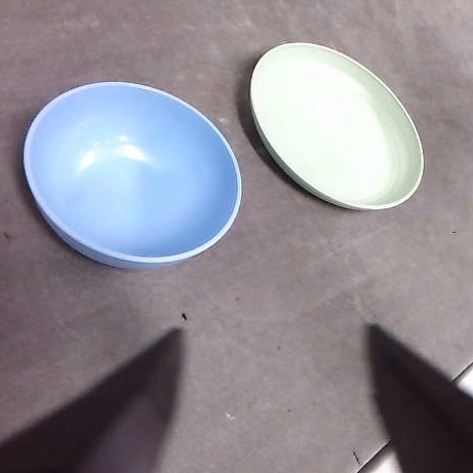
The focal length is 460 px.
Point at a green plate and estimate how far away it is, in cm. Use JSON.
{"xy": [333, 126], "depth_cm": 49.0}
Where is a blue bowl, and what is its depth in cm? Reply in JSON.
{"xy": [135, 180], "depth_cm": 35.0}
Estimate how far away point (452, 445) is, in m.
0.07
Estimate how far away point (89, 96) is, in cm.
31.4
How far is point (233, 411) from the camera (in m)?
0.31
